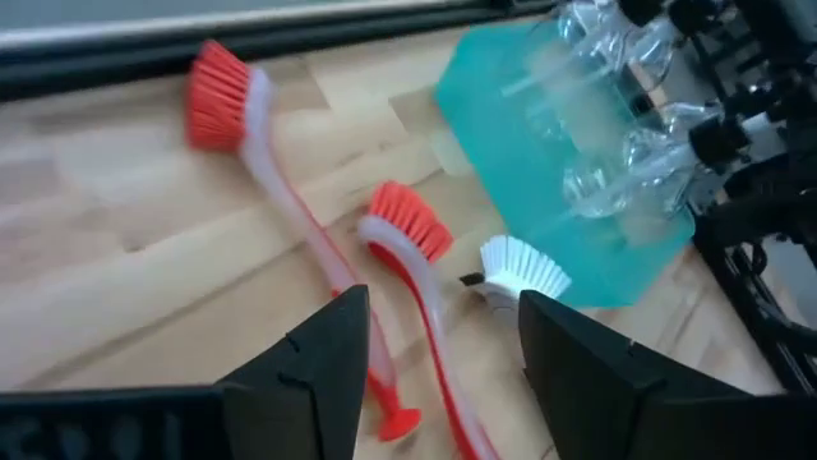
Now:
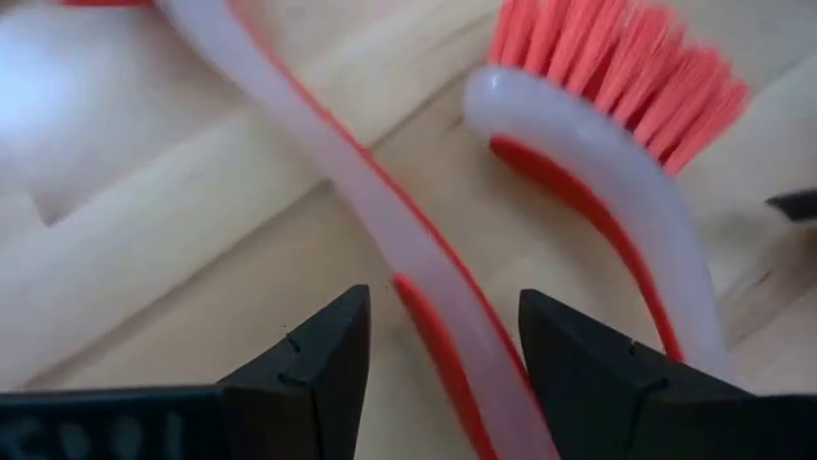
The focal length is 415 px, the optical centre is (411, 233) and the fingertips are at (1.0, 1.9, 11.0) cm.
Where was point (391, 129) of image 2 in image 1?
[330, 224]
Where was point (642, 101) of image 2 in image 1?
[423, 237]
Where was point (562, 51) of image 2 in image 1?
[399, 214]
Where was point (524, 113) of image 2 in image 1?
[383, 234]
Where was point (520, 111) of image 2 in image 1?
[381, 233]
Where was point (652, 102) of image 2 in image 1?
[425, 238]
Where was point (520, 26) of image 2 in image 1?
[385, 201]
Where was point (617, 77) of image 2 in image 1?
[416, 227]
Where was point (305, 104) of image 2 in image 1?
[297, 202]
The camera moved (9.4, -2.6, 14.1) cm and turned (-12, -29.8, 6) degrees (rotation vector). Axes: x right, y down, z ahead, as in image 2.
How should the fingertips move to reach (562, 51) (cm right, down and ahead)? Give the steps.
Same point in image 1: (399, 214)
Lens distortion: small
Without the rotation = (399, 214) rotated by (12, 29.8, -6) degrees = (630, 103)
Shift in x = 630 - 562 = 68 px
Pixels from centre = 630 - 411 = 219 px
Depth = (focal length * move right - pixels from centre * move ahead) / shift = (415 * 9.4 - 219 * 14.1) / 68 = (3901 - 3087.9) / 68 = 813.1 / 68 = 12.0 cm
Right of the camera = (x - centre x) * depth / focal length = (562 - 411) * 12.0 / 415 = 4.4 cm
Down from the camera = (y - centre y) * depth / focal length = (51 - 233) * 12.0 / 415 = -5.3 cm
From the fingertips = (right, down, depth) - fingertips = (4.4, -5.3, 12.0) - (1.0, 1.9, 11.0) = (3.4, -7.2, 1.0) cm
Would the fingertips close on that exact spot? no
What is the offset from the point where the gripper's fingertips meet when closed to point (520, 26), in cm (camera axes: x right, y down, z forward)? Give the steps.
Same point in image 1: (385, 201)
Lens distortion: small
Without the rotation = (385, 201) rotated by (12, 29.8, -6) degrees = (610, 91)
Shift in x = 610 - 520 = 90 px
Pixels from centre = 610 - 411 = 199 px
Depth = (focal length * move right - pixels from centre * move ahead) / shift = (415 * 9.4 - 199 * 14.1) / 90 = (3901 - 2805.9) / 90 = 1095.1 / 90 = 12.2 cm
Right of the camera = (x - centre x) * depth / focal length = (520 - 411) * 12.2 / 415 = 3.2 cm
Down from the camera = (y - centre y) * depth / focal length = (26 - 233) * 12.2 / 415 = -6.1 cm
From the fingertips = (right, down, depth) - fingertips = (3.2, -6.1, 12.2) - (1.0, 1.9, 11.0) = (2.2, -8.0, 1.2) cm
Would the fingertips close on that exact spot? no
